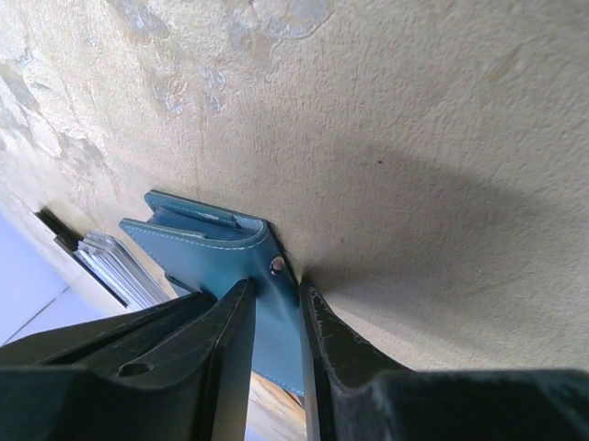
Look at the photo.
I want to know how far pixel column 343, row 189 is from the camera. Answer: ~100 mm
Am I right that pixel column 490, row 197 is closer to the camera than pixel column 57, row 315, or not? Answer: Yes
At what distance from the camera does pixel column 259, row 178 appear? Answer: ~119 mm
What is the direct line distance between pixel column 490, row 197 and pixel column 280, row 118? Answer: ~50 mm
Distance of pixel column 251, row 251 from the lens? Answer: ~132 mm
